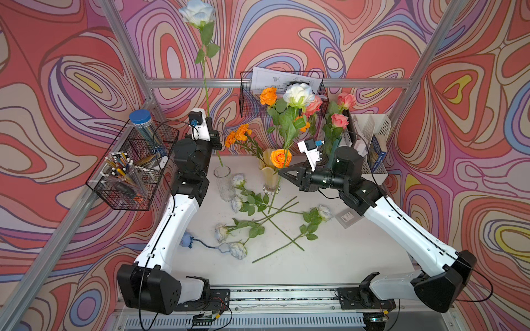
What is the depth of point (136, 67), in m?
0.837
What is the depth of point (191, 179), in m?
0.567
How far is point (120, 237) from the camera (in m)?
0.777
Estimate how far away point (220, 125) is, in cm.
111.1
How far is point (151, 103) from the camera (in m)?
0.950
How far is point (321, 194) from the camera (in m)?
0.597
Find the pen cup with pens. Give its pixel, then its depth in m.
(121, 175), 0.604 m
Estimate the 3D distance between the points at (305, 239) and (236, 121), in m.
0.697
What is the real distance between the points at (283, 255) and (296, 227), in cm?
14.1
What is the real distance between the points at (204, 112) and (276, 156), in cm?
25.6
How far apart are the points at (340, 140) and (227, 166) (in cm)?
51.2
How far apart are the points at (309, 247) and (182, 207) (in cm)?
59.7
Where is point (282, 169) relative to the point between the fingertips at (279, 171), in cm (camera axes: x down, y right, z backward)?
-0.7, 0.9, 1.2
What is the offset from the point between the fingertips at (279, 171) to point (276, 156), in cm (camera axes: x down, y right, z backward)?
-5.3, -0.8, -4.0
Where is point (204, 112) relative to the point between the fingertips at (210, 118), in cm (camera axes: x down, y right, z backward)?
1.2, 1.2, 10.2
